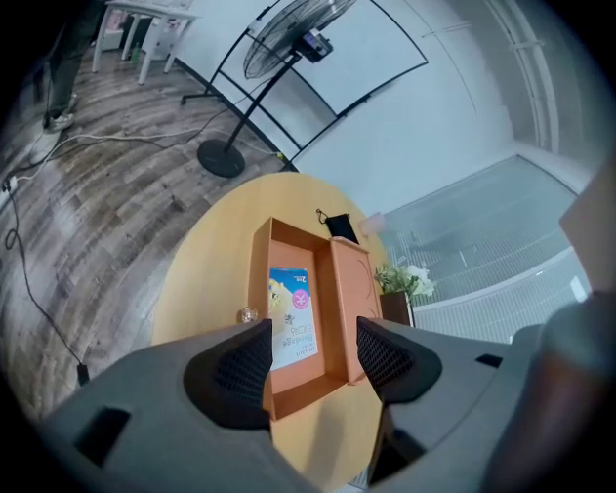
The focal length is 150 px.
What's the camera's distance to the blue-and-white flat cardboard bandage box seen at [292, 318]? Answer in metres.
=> about 0.191 metres
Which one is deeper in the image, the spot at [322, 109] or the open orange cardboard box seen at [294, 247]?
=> the spot at [322, 109]
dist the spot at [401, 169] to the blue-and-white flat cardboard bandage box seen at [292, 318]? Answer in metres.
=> about 1.638 metres
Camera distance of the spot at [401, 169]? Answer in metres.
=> about 1.212 metres
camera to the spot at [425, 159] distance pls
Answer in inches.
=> about 41.8 inches
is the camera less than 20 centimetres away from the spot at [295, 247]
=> nope
